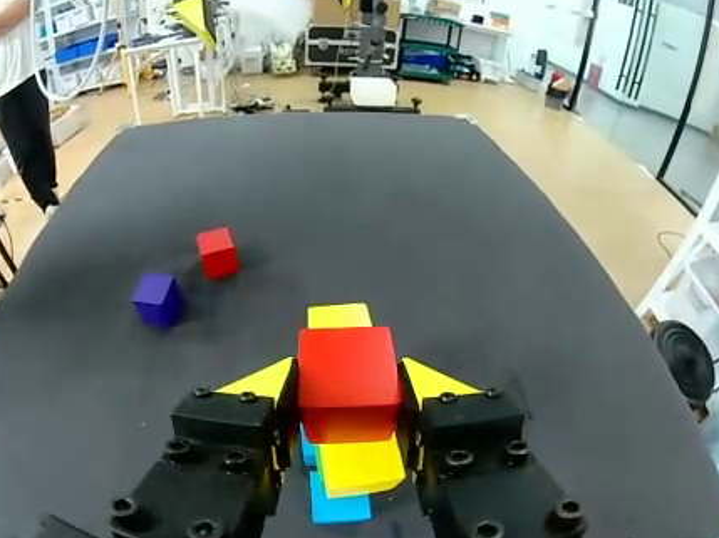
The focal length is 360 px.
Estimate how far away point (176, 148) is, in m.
0.48
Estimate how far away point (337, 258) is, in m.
0.33
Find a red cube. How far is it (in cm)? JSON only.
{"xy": [218, 250], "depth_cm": 28.4}
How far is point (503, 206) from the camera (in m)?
0.42
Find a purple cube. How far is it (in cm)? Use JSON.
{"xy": [158, 300], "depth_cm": 23.4}
